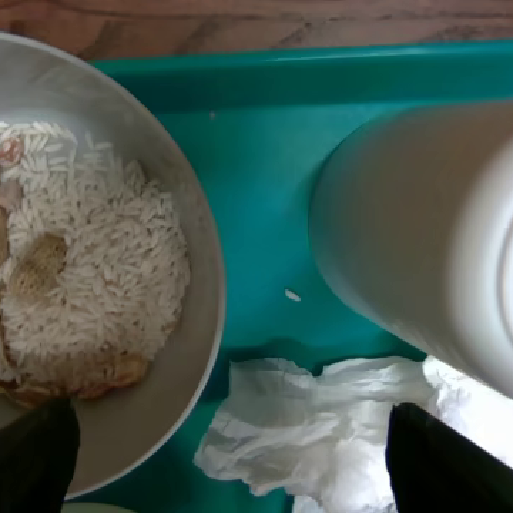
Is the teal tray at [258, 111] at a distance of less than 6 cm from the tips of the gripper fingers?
No
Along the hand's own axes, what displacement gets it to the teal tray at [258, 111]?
0.9 cm to the right; 4.9 cm up; 8.4 cm forward
